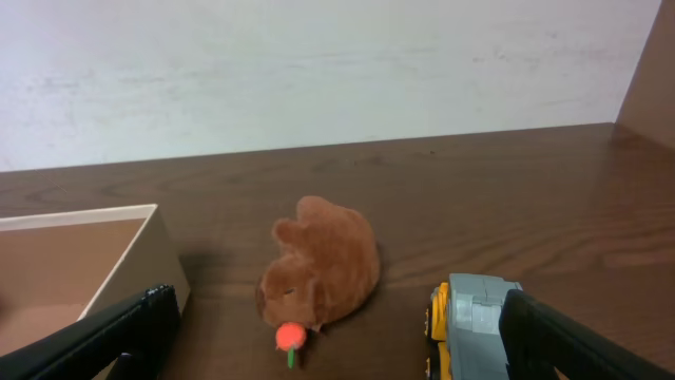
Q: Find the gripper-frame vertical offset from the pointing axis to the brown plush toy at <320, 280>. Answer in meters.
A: 0.098 m down
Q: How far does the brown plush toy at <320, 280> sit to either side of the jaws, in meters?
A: 0.012 m left
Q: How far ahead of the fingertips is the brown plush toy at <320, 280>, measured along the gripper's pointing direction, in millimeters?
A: about 133 mm
